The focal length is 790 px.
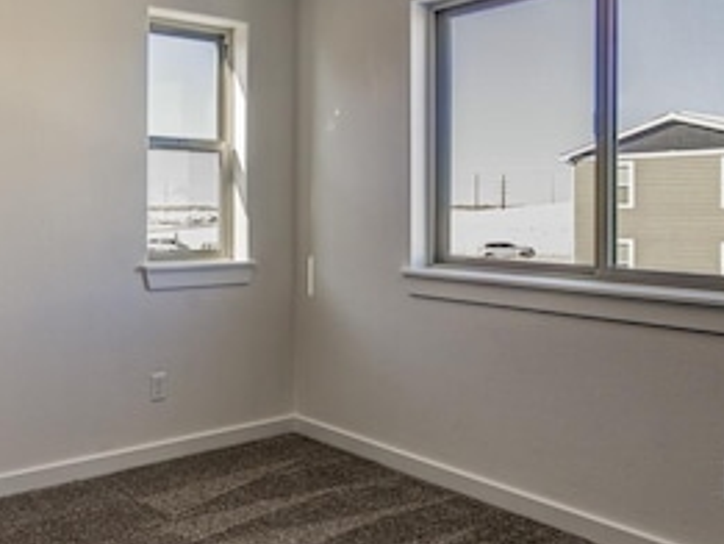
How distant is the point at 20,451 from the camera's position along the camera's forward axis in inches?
124

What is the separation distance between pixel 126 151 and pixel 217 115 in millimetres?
709

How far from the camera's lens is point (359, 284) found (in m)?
3.95

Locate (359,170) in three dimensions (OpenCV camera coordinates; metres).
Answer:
(-0.04, -0.49, 3.91)

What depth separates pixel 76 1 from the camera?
317 centimetres

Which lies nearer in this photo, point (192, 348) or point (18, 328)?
point (18, 328)

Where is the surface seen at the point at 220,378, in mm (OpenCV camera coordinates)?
(-719, 527, 3928)

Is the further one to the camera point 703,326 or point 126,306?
point 126,306

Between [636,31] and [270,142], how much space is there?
1705 mm

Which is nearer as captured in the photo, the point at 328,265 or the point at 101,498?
the point at 101,498

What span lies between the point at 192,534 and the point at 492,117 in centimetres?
212

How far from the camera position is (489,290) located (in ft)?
11.4

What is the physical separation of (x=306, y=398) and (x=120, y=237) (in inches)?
54.2

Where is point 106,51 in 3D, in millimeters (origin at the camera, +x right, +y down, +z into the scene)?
(-1123, -977, 3299)

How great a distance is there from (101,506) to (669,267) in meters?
2.28

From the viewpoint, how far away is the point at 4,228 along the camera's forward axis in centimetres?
301

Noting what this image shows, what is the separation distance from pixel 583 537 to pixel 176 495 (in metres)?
1.52

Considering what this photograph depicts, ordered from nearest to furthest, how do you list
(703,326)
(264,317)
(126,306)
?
(703,326), (126,306), (264,317)

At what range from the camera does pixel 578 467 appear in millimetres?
3270

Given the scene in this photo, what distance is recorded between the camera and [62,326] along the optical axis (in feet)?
10.7

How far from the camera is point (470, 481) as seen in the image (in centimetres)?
357

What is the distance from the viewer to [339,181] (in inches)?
157

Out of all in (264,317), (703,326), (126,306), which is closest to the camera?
(703,326)
